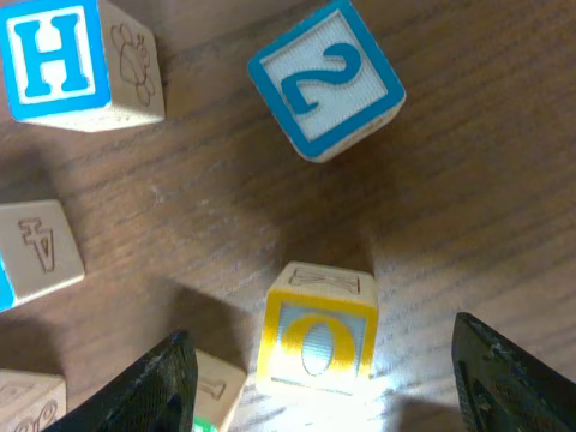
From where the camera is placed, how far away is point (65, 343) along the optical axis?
15.2 centimetres

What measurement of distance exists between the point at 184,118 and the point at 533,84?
0.11 meters

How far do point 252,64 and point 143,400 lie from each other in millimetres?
78

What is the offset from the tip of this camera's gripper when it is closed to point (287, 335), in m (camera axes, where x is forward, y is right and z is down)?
(0.009, -0.006, -0.003)

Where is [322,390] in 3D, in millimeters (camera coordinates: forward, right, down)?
(103, 9, 47)

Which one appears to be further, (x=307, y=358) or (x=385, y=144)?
(x=385, y=144)

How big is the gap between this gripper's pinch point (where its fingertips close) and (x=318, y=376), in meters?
0.01

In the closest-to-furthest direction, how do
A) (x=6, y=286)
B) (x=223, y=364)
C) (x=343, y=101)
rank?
1. (x=343, y=101)
2. (x=6, y=286)
3. (x=223, y=364)

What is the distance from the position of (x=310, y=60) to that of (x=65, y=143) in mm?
98

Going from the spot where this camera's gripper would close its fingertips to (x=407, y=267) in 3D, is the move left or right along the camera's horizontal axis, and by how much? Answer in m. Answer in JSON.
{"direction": "right", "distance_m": 0.034}

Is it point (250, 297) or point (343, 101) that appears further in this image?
point (250, 297)

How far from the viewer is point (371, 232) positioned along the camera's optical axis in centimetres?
12.8

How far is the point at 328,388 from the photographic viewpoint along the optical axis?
0.10 metres

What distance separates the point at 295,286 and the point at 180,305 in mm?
54

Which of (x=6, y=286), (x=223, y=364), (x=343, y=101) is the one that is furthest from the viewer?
(x=223, y=364)

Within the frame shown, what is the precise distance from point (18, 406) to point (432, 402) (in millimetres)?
140

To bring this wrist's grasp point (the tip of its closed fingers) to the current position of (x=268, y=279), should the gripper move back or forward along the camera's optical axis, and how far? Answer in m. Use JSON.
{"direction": "forward", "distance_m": 0.041}

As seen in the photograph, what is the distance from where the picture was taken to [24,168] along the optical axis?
14.7cm

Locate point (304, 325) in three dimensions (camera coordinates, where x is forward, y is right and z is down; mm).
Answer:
(102, 4, 29)

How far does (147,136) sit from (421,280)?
0.11m

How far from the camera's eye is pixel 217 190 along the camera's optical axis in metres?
0.14

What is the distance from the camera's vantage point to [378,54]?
92 mm

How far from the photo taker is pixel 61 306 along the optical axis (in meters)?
0.15

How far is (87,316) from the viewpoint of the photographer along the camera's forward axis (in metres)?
0.15

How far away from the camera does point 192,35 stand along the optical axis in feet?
0.43

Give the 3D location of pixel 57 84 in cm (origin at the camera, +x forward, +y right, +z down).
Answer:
(10.8, -6.2, -3.5)

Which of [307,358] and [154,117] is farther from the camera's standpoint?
[154,117]
